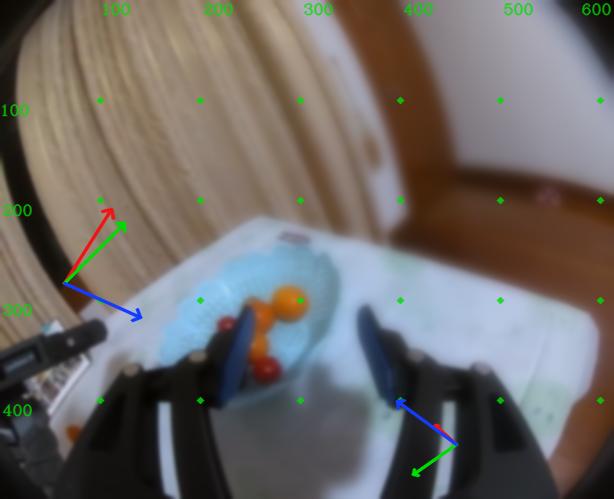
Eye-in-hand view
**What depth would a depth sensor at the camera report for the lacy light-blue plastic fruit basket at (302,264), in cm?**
27.9 centimeters

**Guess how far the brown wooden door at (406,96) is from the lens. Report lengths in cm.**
127.8 centimeters

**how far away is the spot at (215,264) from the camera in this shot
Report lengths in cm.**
48.9 centimeters

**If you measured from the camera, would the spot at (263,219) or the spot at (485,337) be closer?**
the spot at (485,337)

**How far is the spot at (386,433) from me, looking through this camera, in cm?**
12.1 centimeters

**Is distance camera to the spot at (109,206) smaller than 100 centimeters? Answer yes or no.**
yes

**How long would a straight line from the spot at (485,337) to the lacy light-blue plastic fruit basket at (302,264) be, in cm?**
21.1 centimeters

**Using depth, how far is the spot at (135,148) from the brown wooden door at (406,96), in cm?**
163.9 centimeters

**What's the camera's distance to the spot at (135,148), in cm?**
59.1 centimeters

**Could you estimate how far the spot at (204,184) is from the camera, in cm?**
67.6 centimeters

